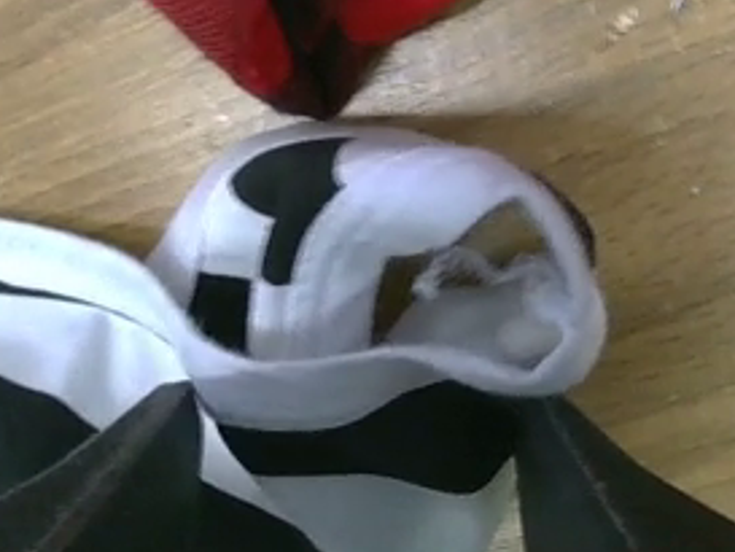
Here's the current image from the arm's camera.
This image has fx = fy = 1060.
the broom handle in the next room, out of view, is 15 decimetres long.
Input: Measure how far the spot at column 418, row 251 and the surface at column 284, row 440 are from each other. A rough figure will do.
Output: about 32 mm
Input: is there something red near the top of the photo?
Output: yes, there's a red item at the top edge.
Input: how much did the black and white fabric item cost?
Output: i can't tell its price from the photo.
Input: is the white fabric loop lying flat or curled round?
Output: curled round
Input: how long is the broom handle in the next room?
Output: 15 decimetres
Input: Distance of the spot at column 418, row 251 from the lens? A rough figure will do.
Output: about 138 mm
